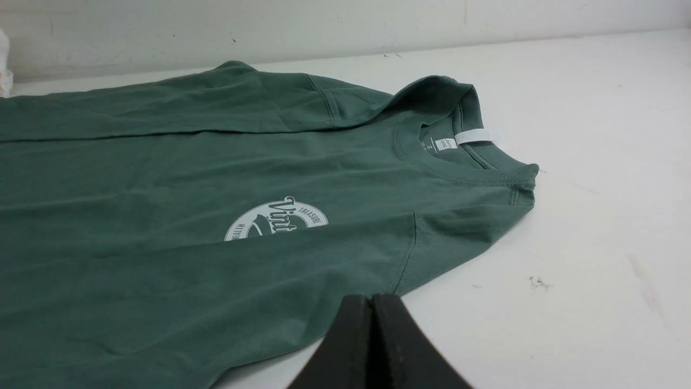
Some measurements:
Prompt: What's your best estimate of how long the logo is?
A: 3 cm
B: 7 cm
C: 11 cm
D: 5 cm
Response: B: 7 cm

